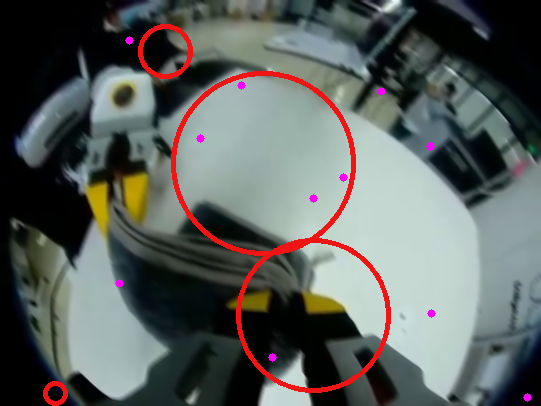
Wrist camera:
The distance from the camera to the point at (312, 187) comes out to 30.5 centimetres.
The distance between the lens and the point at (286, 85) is 43.3 centimetres.
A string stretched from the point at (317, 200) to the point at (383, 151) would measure 28.4 centimetres.
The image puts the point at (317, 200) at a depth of 29.7 centimetres.
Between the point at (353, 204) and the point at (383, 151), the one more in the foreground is the point at (353, 204).
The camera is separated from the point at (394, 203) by 34.4 centimetres.
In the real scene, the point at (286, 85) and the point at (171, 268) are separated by 53.3 centimetres, point to point.
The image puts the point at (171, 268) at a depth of 10.4 centimetres.
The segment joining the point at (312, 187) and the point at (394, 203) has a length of 20.4 centimetres.
